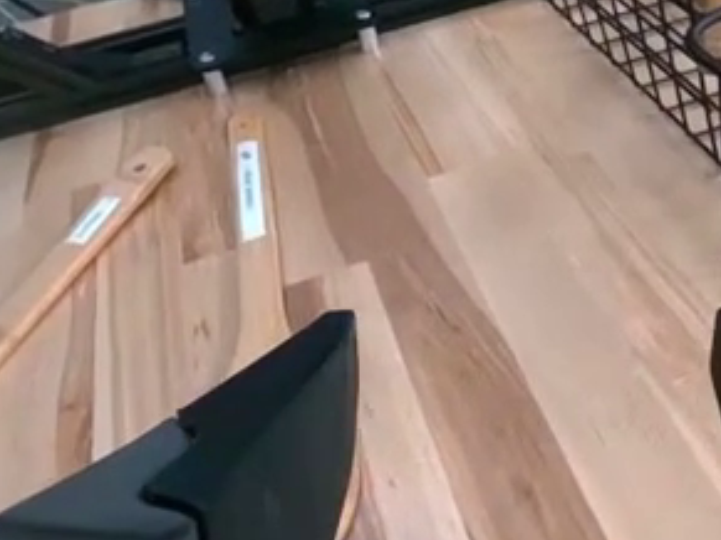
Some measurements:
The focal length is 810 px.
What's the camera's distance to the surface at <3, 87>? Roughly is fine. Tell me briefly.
Depth: 562 millimeters.
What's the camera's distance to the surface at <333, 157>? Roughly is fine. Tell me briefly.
Depth: 466 millimeters.
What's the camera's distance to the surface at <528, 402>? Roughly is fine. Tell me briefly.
Depth: 319 millimeters.
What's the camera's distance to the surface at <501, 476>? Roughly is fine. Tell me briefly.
Depth: 300 millimeters.
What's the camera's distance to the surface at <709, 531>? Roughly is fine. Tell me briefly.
Depth: 267 millimeters.
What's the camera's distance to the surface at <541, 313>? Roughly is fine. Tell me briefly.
Depth: 350 millimeters.
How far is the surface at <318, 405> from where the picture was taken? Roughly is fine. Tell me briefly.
About 87 millimeters.
